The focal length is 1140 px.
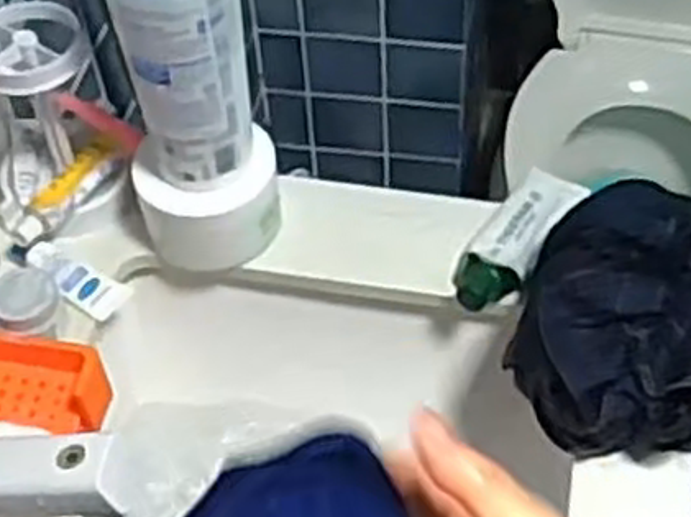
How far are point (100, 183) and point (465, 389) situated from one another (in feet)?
0.890

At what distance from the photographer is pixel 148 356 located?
0.838m

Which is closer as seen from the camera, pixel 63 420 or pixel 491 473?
pixel 491 473

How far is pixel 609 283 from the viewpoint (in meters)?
0.603

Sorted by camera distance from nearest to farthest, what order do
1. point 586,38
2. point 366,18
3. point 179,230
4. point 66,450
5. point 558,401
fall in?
point 66,450, point 558,401, point 179,230, point 366,18, point 586,38

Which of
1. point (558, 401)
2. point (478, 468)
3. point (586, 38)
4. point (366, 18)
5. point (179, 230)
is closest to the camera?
point (478, 468)

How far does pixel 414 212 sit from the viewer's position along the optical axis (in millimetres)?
750

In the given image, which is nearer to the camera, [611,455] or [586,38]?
[611,455]

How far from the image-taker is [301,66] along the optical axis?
144.1cm

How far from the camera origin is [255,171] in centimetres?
71.3

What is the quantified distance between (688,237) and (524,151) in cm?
77.6

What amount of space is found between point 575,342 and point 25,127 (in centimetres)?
40.3

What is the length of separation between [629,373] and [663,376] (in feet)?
0.059

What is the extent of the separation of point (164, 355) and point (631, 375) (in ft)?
1.211

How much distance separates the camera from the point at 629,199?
2.183 ft

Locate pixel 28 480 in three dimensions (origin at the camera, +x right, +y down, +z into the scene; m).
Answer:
(-0.135, 0.094, 0.496)

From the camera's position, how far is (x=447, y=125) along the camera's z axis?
4.841 ft

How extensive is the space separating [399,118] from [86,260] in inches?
31.96

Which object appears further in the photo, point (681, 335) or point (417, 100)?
point (417, 100)

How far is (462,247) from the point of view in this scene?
732mm

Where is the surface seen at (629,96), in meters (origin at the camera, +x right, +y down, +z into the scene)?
(0.352, -0.201, 1.402)

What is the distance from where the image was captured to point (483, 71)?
6.209 feet

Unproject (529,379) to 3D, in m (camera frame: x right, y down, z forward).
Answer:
(0.100, 0.066, 0.619)
